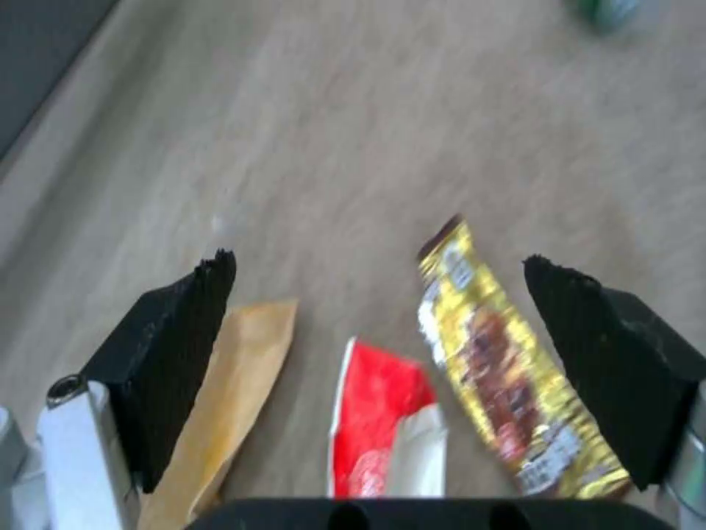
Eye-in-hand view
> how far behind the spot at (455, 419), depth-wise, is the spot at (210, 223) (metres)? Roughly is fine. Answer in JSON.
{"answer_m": 0.15}
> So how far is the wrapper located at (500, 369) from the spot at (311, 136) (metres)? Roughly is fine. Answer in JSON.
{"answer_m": 0.31}
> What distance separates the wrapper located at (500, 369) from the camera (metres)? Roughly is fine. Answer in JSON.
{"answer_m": 0.31}
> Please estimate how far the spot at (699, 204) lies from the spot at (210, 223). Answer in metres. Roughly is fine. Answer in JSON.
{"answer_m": 0.52}
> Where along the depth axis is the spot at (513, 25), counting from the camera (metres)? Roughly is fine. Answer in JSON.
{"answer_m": 0.44}
